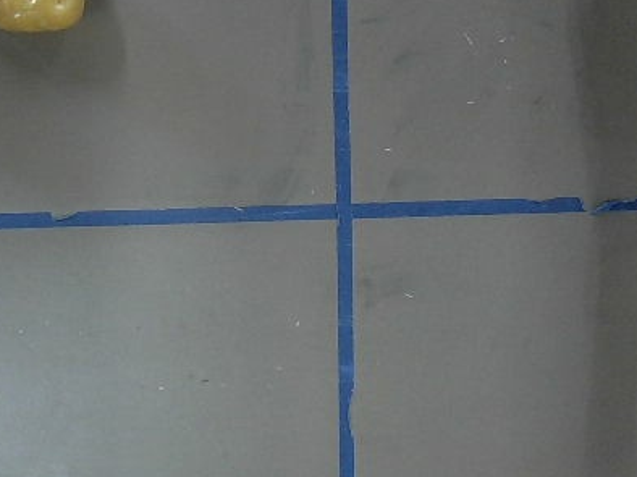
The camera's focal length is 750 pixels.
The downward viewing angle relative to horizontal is 84 deg.
